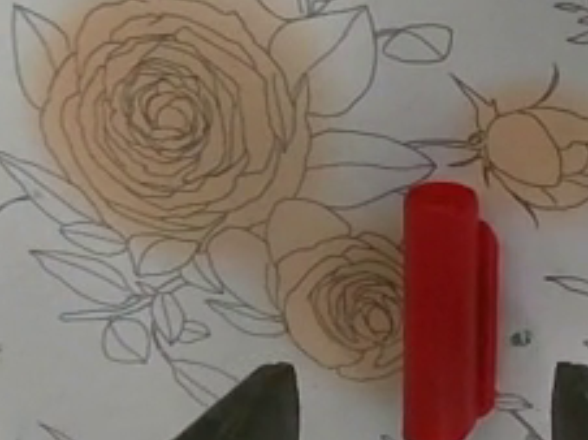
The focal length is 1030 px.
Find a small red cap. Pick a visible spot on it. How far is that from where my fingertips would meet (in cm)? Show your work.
Where the fingertips would meet: at (423, 385), depth ≈ 14.9 cm
Small red cap: at (451, 256), depth ≈ 15.2 cm
Forward = object depth - fingertip depth = 15.2 - 14.9 = 0.3 cm
Right of the fingertips ≈ 0.4 cm
Down from the fingertips ≈ -1.9 cm
Straight-line distance = sqrt(forward^2 + right^2 + down^2) = sqrt(0.3^2 + 0.4^2 + (-1.9)^2) = 2.0 cm
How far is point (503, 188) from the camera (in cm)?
15.4
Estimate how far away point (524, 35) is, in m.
0.14
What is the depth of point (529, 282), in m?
0.16
